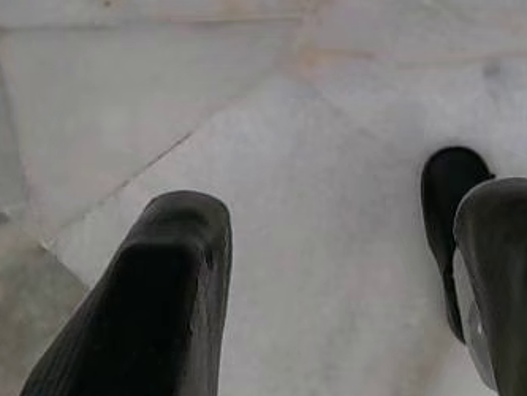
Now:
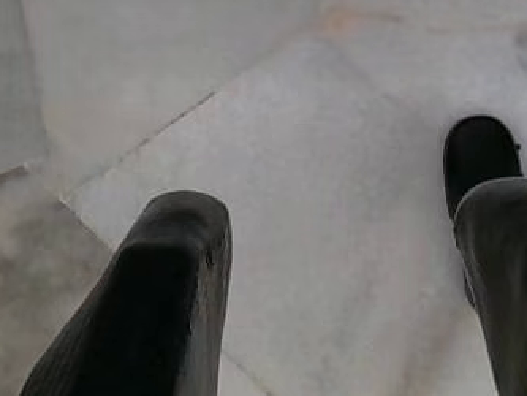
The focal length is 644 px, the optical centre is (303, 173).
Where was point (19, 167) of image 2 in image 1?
[0, 213]
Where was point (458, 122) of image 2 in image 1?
[433, 154]
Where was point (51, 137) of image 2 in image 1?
[31, 182]
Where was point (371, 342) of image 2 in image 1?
[356, 375]
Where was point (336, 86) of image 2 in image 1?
[311, 123]
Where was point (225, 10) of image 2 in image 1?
[199, 52]
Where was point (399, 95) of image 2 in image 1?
[374, 130]
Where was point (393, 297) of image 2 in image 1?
[376, 328]
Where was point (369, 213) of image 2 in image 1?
[349, 246]
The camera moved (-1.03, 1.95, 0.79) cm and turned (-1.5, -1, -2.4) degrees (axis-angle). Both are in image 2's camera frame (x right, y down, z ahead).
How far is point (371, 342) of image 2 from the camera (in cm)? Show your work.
Match in image 1: (356, 375)
Lens distortion: small
Without the rotation = (356, 375) rotated by (1.5, 1, 2.4) degrees = (359, 359)
Disparity in y = 359 - 342 = 17 px
Pixels from centre = 359 - 173 = 186 px
Depth = (focal length * move down - pixels from centre * move ahead) / disparity = (644 * 1.95 - 186 * 0.79) / 17 = (1255.8 - 146.94) / 17 = 1108.86 / 17 = 65.2 cm
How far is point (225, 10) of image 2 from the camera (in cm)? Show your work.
Match in image 1: (199, 52)
Lens distortion: small
Without the rotation = (199, 52) rotated by (1.5, 1, 2.4) degrees = (215, 31)
Disparity in y = 31 - 10 = 21 px
Pixels from centre = 31 - 173 = -142 px
Depth = (focal length * move down - pixels from centre * move ahead) / disparity = (644 * 1.95 - (-142) * 0.79) / 21 = (1255.8 - (-112.18)) / 21 = 1367.98 / 21 = 65.1 cm
